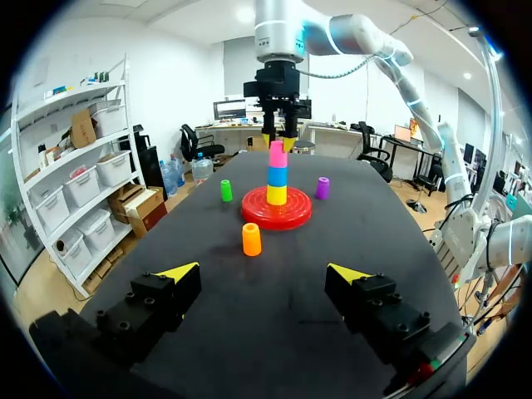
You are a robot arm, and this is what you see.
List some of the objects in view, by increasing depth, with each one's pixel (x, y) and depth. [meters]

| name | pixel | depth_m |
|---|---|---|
| orange cup | [252, 246] | 0.292 |
| red round plate | [297, 211] | 0.381 |
| cardboard box | [144, 211] | 1.224 |
| plastic water jug | [202, 169] | 2.134 |
| black office chair | [190, 145] | 2.424 |

